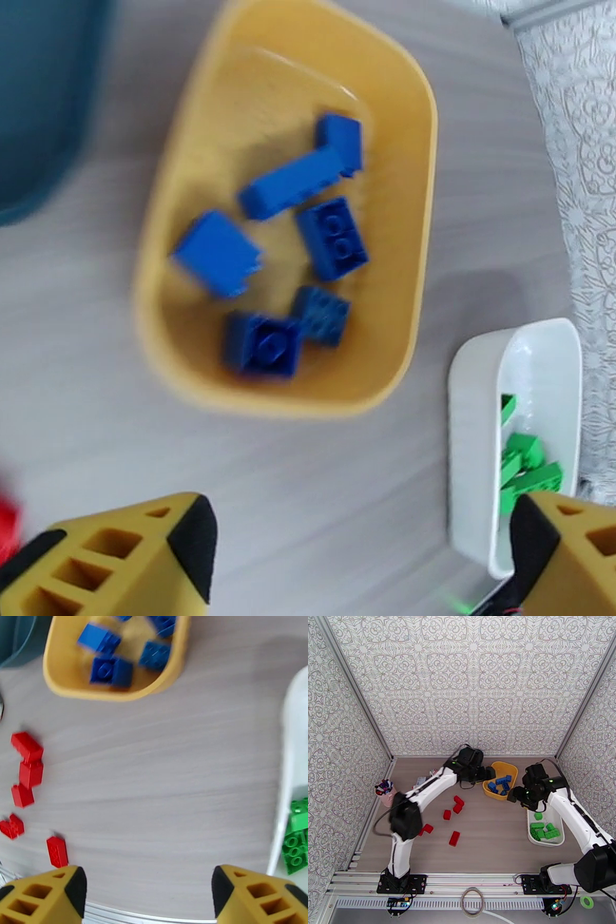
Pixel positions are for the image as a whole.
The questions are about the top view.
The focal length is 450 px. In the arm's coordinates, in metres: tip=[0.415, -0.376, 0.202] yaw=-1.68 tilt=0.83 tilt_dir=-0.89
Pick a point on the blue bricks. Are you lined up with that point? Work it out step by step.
Blue bricks: pixel (219, 255)
Where the gripper would land if lowered straight down: (153, 417)
Offset right in the picture ≈ 0.026 m
Offset up in the picture ≈ 0.092 m
Picture right, in the arm's axes = (cos(yaw), sin(yaw)) = (cos(-1.68), sin(-1.68)) = (-0.109, -0.994)
Picture up, in the arm's axes = (-sin(yaw), cos(yaw)) = (0.994, -0.109)
Move = offset right × picture right + offset up × picture up = 0.026 × (-0.109, -0.994) + 0.092 × (0.994, -0.109) = (0.089, -0.036) m
Goal = tip + move = (0.415, -0.376) + (0.089, -0.036) = (0.504, -0.412) m
Distance to move = √(0.089² + (-0.036)²) = 0.096 m
Lined up (within 0.02 m)? 0.096 ≥ 0.02, so no
